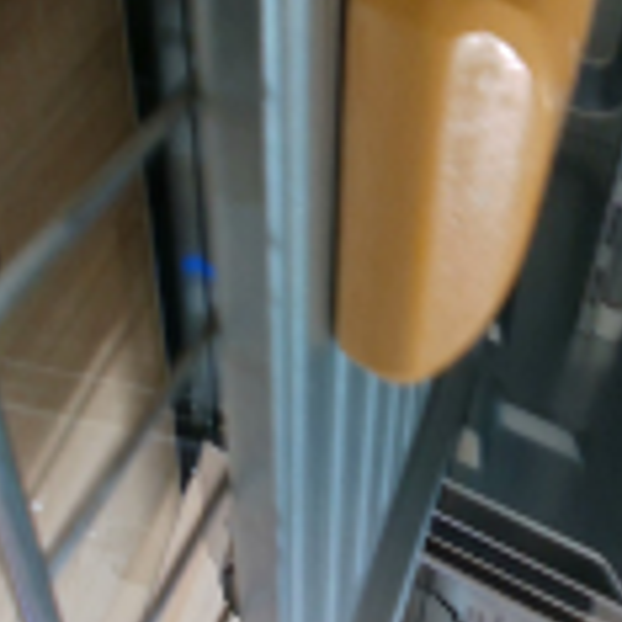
### Which of the spot at pixel (465, 465) and the grey slats at (305, 380) is at the greater distance from the camera?
The spot at pixel (465, 465).

### So how far is the spot at pixel (87, 555) from the grey slats at (305, 380)? No need to be exact.
16 centimeters.

### Give the depth of the spot at pixel (34, 353) relative to the camera. No need to be exact.
19 centimeters.

### Estimate the camera's range to the spot at pixel (582, 385). No need to be exact.
29 centimeters.

### Tell me if the spot at pixel (87, 555) is beyond 50 centimeters from the camera. (Y/N)
N.

### Which one is less deep in the scene, the spot at pixel (172, 279) or the spot at pixel (550, 23)?
The spot at pixel (550, 23).

